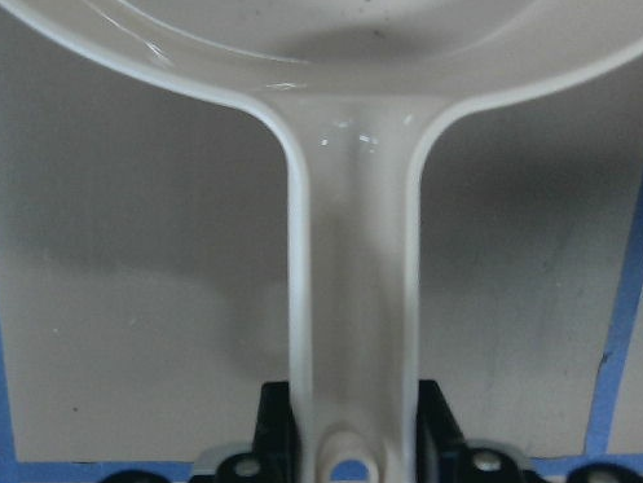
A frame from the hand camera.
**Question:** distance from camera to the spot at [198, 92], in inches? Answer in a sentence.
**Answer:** The estimated depth of the spot at [198, 92] from the camera is 5.7 in.

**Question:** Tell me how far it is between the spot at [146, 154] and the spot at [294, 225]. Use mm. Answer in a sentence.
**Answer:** A straight line from the spot at [146, 154] to the spot at [294, 225] would be 72 mm long.

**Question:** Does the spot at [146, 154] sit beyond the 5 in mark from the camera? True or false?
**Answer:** True

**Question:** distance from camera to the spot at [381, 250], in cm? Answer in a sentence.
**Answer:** Looking through the camera, the spot at [381, 250] is about 15.8 cm away.

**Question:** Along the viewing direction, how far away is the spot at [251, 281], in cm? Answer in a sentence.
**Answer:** The distance between the lens and the spot at [251, 281] is 21.7 cm.

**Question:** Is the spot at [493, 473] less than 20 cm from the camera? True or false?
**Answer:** True

